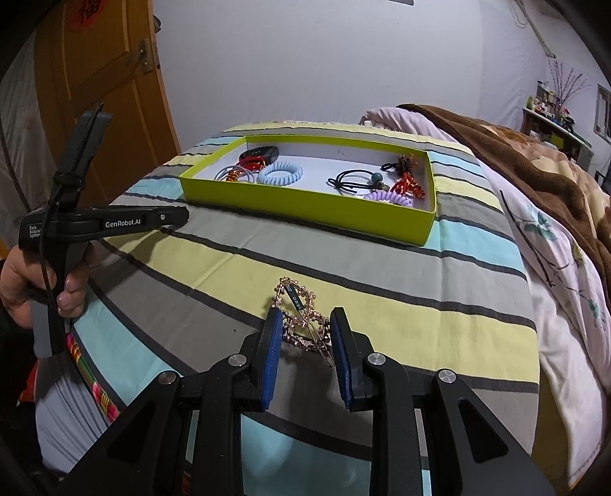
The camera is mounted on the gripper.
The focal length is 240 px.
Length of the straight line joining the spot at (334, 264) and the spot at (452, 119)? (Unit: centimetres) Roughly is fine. 70 cm
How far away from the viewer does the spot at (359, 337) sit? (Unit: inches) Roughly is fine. 4 in
